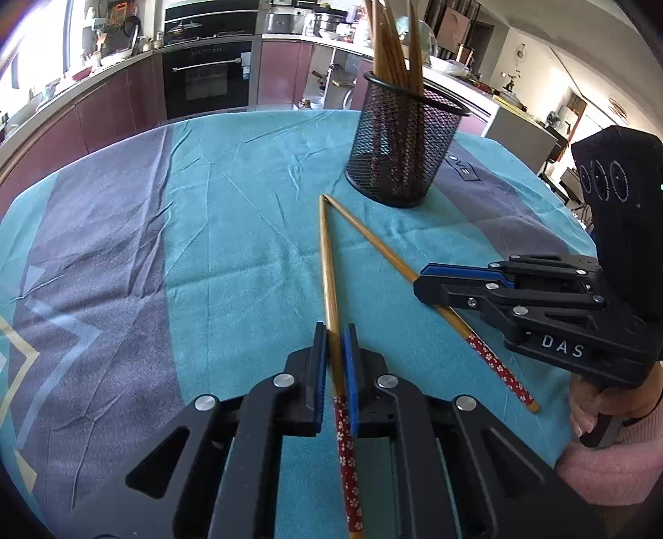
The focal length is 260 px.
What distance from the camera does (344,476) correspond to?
0.080 meters

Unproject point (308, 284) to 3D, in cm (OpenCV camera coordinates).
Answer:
(-1.4, 1.0, 14.1)

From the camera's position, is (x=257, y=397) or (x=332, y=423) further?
(x=332, y=423)

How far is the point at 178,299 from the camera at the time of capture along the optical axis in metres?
0.119

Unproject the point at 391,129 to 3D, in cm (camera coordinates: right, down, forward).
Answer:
(4.0, -9.5, 15.6)

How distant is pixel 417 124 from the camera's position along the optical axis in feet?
0.478

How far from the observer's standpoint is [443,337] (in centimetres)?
13.5

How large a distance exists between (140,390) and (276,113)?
31.0 centimetres

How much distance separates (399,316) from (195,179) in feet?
0.606

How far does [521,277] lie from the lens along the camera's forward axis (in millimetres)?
125

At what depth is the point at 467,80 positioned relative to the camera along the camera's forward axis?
0.822 m

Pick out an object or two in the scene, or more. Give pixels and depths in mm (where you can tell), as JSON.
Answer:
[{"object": "pink sleeve", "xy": [611, 473]}, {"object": "oven", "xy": [207, 79], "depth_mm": 1439}, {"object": "black mesh holder", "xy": [406, 149]}]

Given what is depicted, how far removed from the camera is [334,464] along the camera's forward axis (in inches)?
3.39

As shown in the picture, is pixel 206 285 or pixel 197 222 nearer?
pixel 206 285

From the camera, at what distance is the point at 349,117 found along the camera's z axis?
29.5 cm

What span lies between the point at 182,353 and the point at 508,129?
895mm

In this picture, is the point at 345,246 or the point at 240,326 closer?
the point at 240,326

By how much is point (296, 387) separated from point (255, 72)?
90.81 inches
